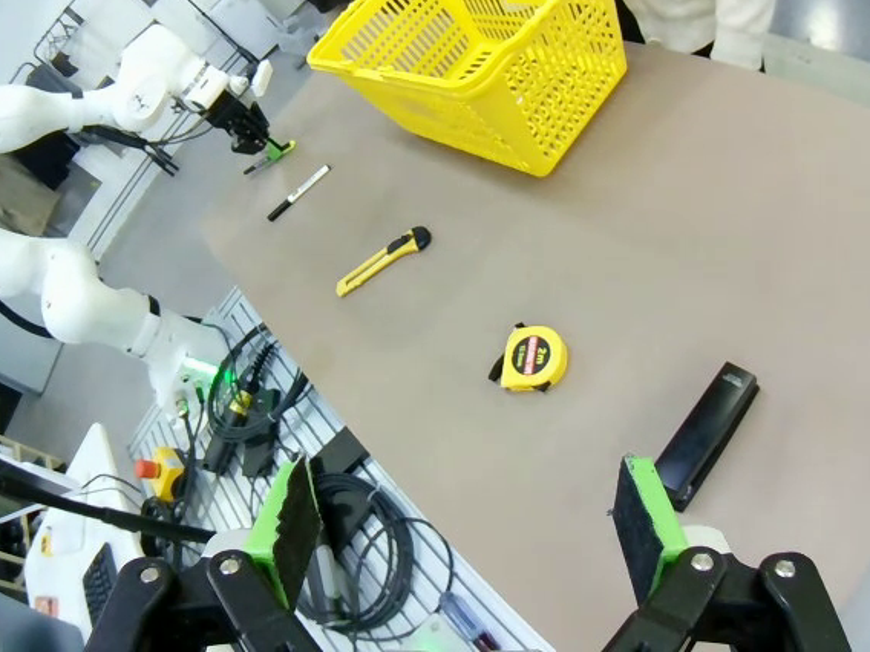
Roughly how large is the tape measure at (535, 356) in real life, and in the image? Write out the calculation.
True size ≈ 6.6 cm
Edges: (517, 391), (551, 327)
Size in pixels = √((551 - 517)² + (391 - 327)²) = 72 px
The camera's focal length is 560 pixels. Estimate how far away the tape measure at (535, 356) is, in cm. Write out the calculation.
Distance = focal length × true size / size in pixels = 560 × 6.6 / 72 = 51.3 cm
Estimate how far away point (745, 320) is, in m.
0.433
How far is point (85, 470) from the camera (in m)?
1.048
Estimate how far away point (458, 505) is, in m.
0.494
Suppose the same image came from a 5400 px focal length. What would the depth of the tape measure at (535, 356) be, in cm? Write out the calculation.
Distance = focal length × true size / size in pixels = 5400 × 6.6 / 72 = 495.0 cm
